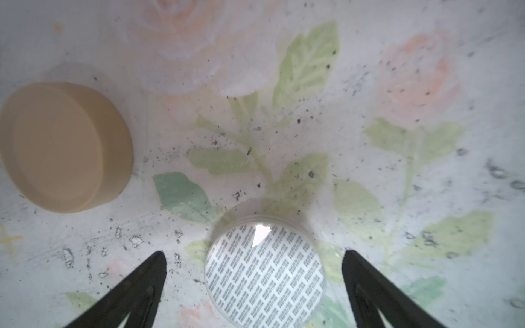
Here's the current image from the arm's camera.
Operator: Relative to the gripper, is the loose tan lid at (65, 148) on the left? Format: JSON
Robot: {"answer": true}
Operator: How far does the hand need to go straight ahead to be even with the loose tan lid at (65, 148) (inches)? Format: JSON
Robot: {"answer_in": 1.9}
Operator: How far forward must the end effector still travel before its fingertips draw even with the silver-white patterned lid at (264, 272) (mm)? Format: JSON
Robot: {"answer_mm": 18}
